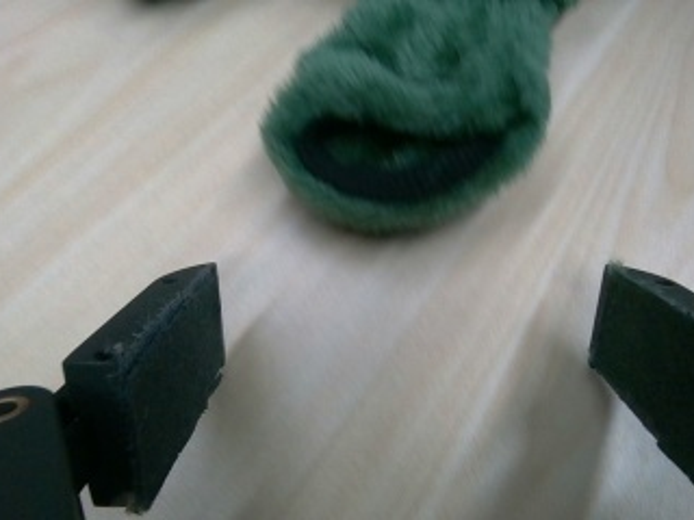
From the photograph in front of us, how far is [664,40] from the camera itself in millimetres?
145

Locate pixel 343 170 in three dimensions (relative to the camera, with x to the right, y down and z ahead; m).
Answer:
(-0.001, -0.021, 0.109)

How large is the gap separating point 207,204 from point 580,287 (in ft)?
0.316

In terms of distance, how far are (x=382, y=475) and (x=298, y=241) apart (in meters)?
0.058

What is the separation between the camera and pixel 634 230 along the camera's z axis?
0.116 metres

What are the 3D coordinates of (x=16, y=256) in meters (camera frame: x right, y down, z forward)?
(-0.084, -0.001, 0.123)

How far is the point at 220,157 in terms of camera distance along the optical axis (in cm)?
13.3

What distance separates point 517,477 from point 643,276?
4.7 centimetres

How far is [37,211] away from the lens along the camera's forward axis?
0.129 metres

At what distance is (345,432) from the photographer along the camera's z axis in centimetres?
9.9

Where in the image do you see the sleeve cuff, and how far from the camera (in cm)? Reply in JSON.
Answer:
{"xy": [410, 131], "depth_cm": 10.7}

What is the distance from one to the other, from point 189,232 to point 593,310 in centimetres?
10.1

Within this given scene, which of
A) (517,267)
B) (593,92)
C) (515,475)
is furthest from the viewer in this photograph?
(593,92)

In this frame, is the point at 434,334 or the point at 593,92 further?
the point at 593,92

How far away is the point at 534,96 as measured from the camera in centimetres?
10.0

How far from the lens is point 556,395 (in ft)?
0.325

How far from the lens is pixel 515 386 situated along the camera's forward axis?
10.1 centimetres
